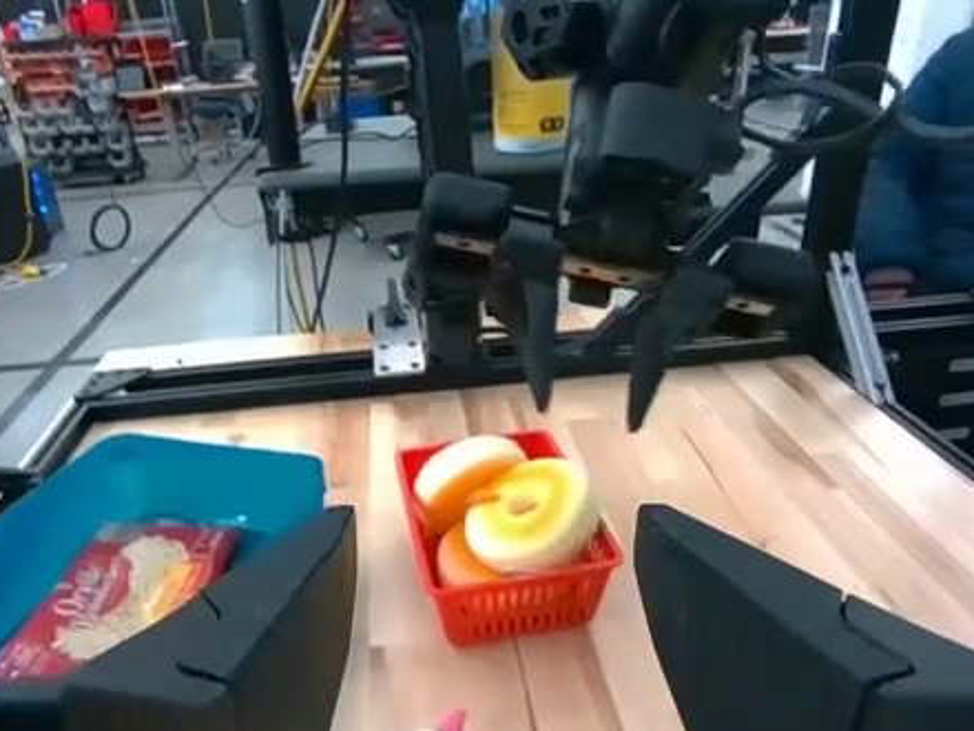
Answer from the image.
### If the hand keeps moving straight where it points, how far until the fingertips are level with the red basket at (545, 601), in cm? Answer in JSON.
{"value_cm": 25.2}

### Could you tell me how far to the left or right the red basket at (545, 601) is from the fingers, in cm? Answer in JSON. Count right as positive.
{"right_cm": 5.2}

